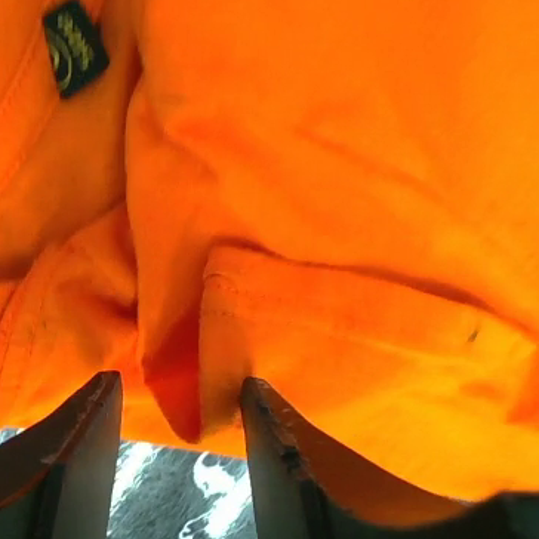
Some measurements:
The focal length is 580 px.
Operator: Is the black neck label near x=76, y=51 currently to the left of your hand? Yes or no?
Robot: yes
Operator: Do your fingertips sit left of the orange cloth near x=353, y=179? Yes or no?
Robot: yes
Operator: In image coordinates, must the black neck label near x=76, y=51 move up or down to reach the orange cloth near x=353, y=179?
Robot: down
